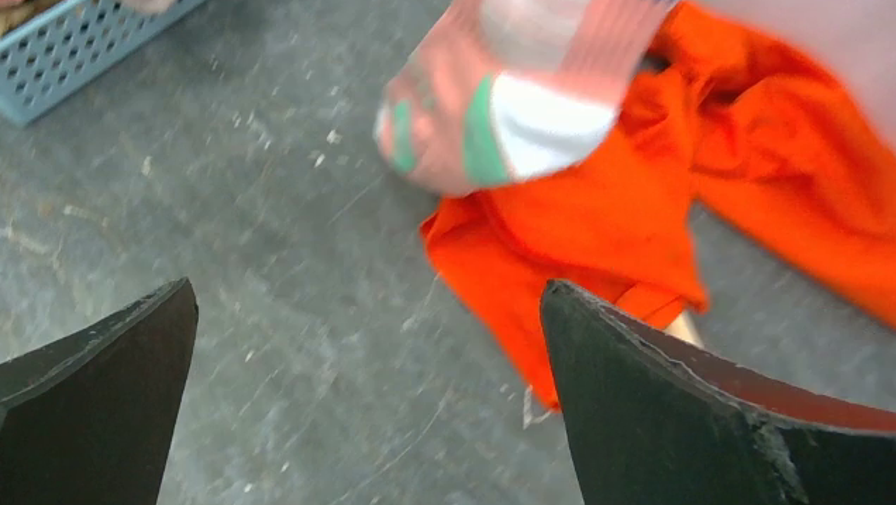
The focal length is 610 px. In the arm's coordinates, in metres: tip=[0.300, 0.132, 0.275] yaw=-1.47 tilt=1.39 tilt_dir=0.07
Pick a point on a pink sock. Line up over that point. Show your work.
Pink sock: pixel (503, 95)
Going straight down, the gripper lands at: (307, 451)
Gap right in the image ~ 0.067 m
Gap up in the image ~ 0.120 m
Image right, in the arm's axes = (cos(yaw), sin(yaw)) = (cos(-1.47), sin(-1.47)) = (0.101, -0.995)
Image up, in the arm's axes = (-sin(yaw), cos(yaw)) = (0.995, 0.101)
Move = gap right * image right + gap up * image up = 0.067 * (0.101, -0.995) + 0.120 * (0.995, 0.101) = (0.126, -0.055) m
Target = tip + move = (0.300, 0.132) + (0.126, -0.055) = (0.426, 0.077) m
Length of the move = sqrt(0.126**2 + (-0.055)**2) = 0.137 m
Lined up to begin with (within 0.02 m)? 0.137 >= 0.02, so no
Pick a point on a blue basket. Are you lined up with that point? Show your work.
Blue basket: pixel (31, 69)
Going straight down, the gripper lands at: (307, 451)
Gap right in the image ~ -0.206 m
Gap up in the image ~ 0.239 m
Image right, in the arm's axes = (cos(yaw), sin(yaw)) = (cos(-1.47), sin(-1.47)) = (0.101, -0.995)
Image up, in the arm's axes = (-sin(yaw), cos(yaw)) = (0.995, 0.101)
Move = gap right * image right + gap up * image up = -0.206 * (0.101, -0.995) + 0.239 * (0.995, 0.101) = (0.217, 0.229) m
Target = tip + move = (0.300, 0.132) + (0.217, 0.229) = (0.517, 0.361) m
Length of the move = sqrt(0.217**2 + 0.229**2) = 0.315 m
Lined up (within 0.02 m)? 0.315 >= 0.02, so no
